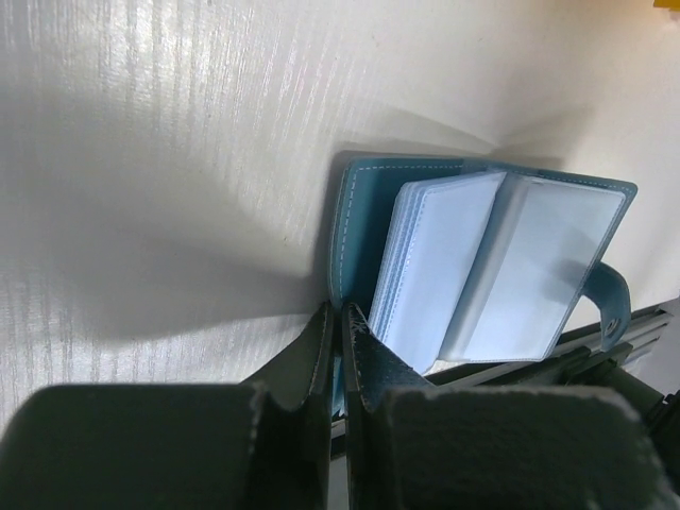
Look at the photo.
Comparing the spot at pixel (391, 129) with the spot at pixel (171, 126), the object at greater depth is the spot at pixel (391, 129).
distance from the spot at pixel (391, 129) to the spot at pixel (592, 268) is roughly 13.4 cm
Checking the spot at pixel (446, 61) against the spot at pixel (557, 490), the one with less depth is the spot at pixel (557, 490).
The depth of the spot at pixel (276, 126) is 10.6 cm.
The segment joining the spot at pixel (276, 126) and the spot at pixel (557, 490) has a length of 9.7 cm.
Measured from the camera, the spot at pixel (132, 124) is 8.6 cm away.
The spot at pixel (592, 268) lies at roughly 19.9 cm from the camera.
